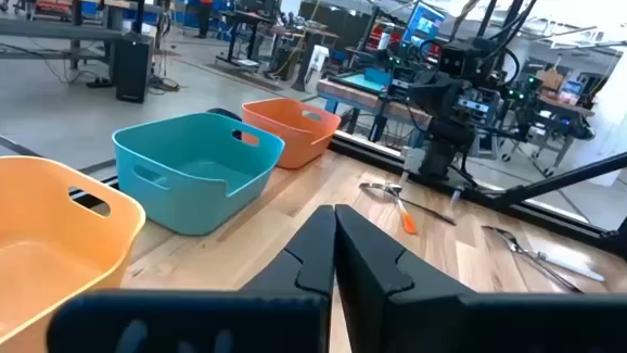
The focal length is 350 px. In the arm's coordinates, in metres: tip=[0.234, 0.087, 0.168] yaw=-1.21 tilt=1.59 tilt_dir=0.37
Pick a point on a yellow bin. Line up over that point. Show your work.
Yellow bin: at (43, 250)
Going straight down, the gripper lands: below the picture
Gap right in the picture ≈ -0.202 m
Gap up in the picture ≈ 0.159 m
Picture right, in the arm's axes = (cos(yaw), sin(yaw)) = (cos(-1.21), sin(-1.21)) = (0.353, -0.936)
Picture up, in the arm's axes = (-sin(yaw), cos(yaw)) = (0.936, 0.353)
Move = gap right × picture right + gap up × picture up = -0.202 × (0.353, -0.936) + 0.159 × (0.936, 0.353) = (0.078, 0.245) m
Goal = tip + move = (0.234, 0.087) + (0.078, 0.245) = (0.312, 0.332) m
Length of the move = √(0.078² + 0.245²) = 0.257 m
Lined up before moving (within 0.02 m)? 0.257 ≥ 0.02, so no
